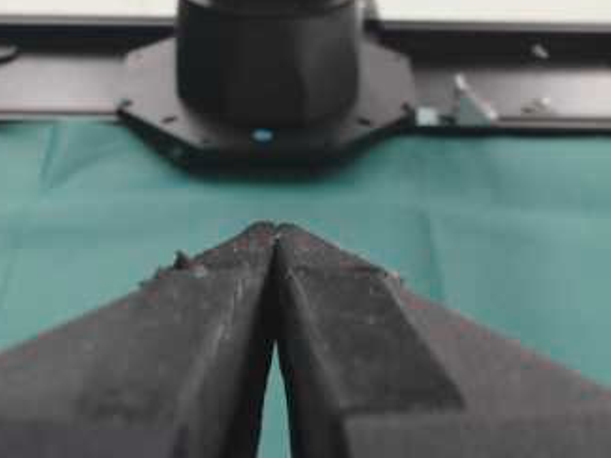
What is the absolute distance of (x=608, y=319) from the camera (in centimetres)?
57.0

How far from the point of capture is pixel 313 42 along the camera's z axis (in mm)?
646

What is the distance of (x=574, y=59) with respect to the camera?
2.683ft

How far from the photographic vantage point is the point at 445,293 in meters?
0.575

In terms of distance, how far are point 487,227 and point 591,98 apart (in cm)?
18.7

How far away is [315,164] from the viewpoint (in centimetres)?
66.1

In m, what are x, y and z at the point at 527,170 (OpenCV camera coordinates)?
(0.124, -0.033, 0.675)

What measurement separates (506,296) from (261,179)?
0.153 m

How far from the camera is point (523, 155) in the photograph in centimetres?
68.9

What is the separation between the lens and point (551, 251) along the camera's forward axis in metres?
0.613

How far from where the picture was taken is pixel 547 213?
25.27 inches

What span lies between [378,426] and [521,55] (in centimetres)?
78.0

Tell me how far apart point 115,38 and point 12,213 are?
8.51 inches

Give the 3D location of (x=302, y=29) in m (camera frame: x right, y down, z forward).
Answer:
(-0.002, -0.107, 0.639)

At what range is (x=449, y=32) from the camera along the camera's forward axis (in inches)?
32.24

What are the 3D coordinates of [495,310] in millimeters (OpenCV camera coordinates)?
(89, 38, 568)

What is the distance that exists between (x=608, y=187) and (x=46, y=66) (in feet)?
1.164

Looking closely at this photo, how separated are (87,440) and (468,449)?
0.75 inches
